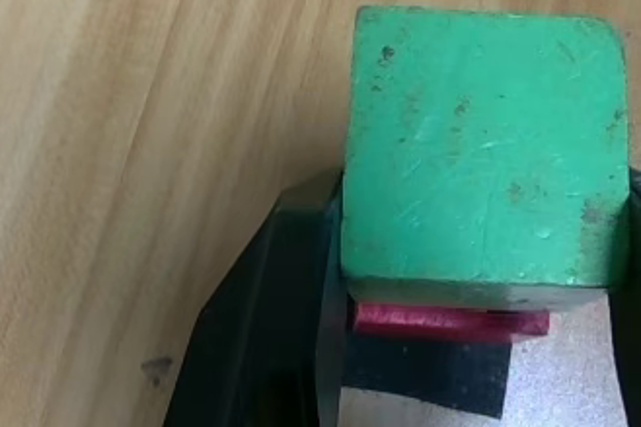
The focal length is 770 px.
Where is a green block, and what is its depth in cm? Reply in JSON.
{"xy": [488, 135], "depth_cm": 10.8}
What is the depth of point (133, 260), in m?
0.19
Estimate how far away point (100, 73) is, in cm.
20.5
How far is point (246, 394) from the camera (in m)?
0.08
